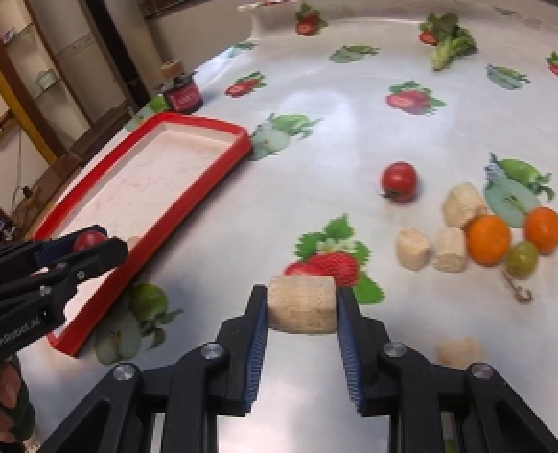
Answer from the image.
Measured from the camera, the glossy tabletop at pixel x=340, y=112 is 0.333 meters away.
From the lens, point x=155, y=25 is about 1.652 meters away.
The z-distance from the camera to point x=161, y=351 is 0.206 meters.
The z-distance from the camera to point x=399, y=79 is 0.353 meters.
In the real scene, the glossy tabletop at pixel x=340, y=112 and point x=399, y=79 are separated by 0.116 meters, point to point.
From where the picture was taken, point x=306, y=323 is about 0.102 meters away.
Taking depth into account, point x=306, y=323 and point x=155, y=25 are 2.338 meters apart.
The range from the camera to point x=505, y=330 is 0.146 meters.
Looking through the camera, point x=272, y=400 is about 0.167 meters away.
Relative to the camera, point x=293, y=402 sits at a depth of 0.163 meters.
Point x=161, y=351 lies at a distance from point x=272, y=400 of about 0.097 meters.
